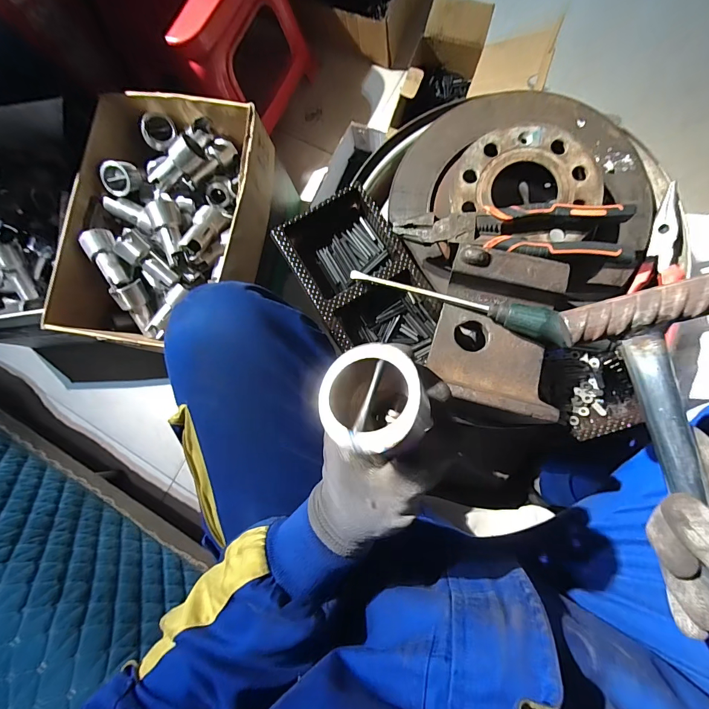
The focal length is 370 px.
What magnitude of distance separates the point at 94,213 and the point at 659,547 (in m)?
0.748

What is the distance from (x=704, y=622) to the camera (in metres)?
0.205

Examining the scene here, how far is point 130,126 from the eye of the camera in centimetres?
56.4

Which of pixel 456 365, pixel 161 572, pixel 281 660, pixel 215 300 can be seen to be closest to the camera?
pixel 281 660

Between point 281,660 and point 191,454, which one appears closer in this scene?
point 281,660

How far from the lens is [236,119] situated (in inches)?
21.14

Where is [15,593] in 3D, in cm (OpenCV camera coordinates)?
(-37.3, 26.3, 40.2)

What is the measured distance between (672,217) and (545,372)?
0.671 feet

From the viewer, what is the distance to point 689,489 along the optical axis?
0.698 ft

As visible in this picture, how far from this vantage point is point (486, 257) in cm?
32.9

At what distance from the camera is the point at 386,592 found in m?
0.280

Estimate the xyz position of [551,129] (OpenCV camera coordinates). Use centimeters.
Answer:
(19.7, -22.5, 36.6)

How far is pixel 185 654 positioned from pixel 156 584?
1.057 ft

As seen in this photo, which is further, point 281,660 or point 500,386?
point 500,386

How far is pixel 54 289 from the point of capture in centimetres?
52.3

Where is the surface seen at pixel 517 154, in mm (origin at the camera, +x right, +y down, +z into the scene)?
(164, -201, 369)

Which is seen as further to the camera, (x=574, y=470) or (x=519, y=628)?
(x=574, y=470)

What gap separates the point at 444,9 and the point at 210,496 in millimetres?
827

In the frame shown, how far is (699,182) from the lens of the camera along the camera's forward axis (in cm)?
69.3

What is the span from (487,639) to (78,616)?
18.16 inches

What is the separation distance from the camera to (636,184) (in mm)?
389

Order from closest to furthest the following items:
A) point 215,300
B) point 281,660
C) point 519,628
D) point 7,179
point 519,628
point 281,660
point 215,300
point 7,179

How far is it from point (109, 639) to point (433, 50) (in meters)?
1.033
